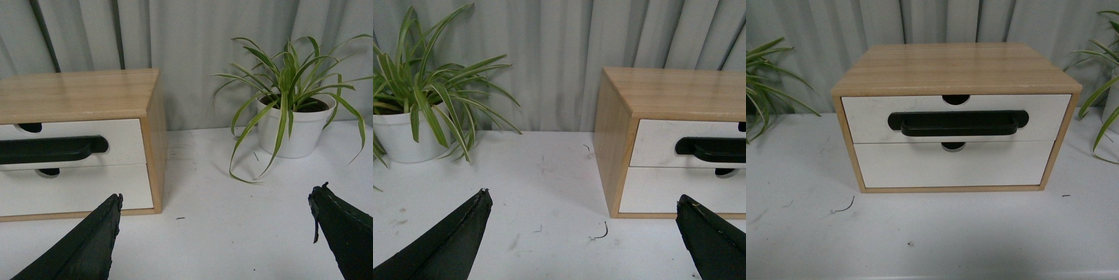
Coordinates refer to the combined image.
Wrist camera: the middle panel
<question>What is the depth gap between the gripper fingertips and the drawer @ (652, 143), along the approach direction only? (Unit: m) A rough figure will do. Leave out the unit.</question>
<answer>0.21</answer>
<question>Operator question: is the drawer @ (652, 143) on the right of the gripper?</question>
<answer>Yes.</answer>
